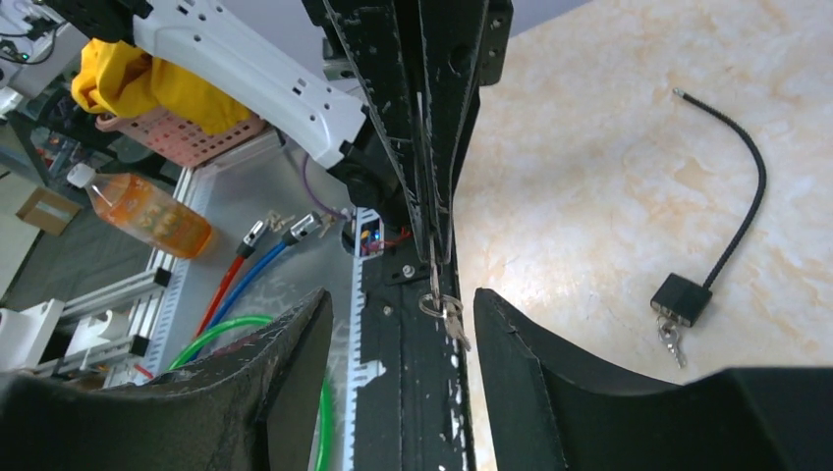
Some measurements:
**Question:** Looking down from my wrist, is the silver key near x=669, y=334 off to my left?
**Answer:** nope

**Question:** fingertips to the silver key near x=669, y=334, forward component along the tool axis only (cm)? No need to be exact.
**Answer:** 8 centimetres forward.

